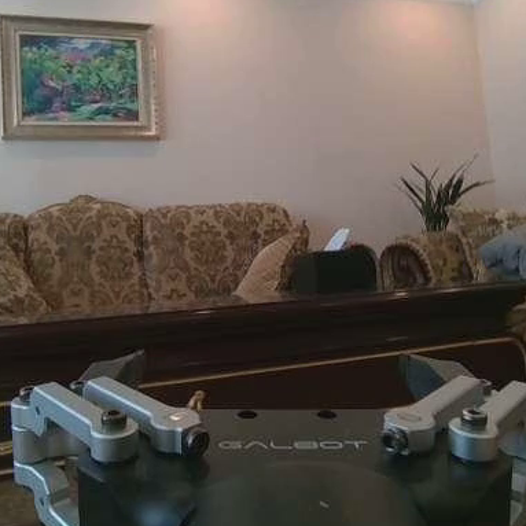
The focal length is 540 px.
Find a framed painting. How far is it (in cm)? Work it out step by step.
Position in the image: (78, 76)
Opposite edges: (2, 76), (157, 76)
Apparent size = 157 - 2 = 155 px
Real size ≈ 80.0 cm
Distance = focal length · real size / apparent size = 540 · 80.0 / 155 = 278.7 cm
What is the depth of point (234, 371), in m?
0.82
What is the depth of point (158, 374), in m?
0.79
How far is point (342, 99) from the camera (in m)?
3.33
